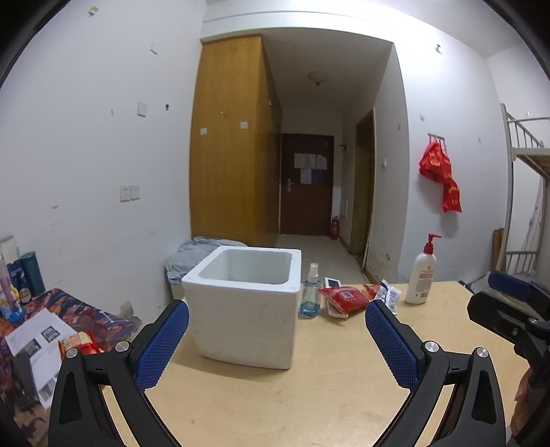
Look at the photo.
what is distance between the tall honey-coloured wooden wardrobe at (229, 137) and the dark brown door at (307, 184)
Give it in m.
2.686 m
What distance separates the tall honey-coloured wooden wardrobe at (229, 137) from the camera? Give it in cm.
158.0 cm
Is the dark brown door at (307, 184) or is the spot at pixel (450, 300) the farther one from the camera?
the dark brown door at (307, 184)
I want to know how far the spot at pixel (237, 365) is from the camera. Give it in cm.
32.0 cm
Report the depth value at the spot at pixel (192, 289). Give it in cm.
28.5 cm
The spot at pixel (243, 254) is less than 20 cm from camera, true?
no
